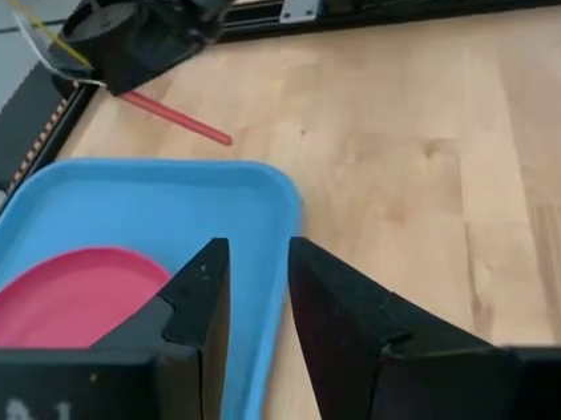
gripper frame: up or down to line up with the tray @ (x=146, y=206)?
Down
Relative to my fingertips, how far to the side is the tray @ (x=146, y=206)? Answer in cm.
9.3 centimetres left
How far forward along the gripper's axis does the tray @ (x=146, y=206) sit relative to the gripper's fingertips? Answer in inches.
Roughly 13.7 inches
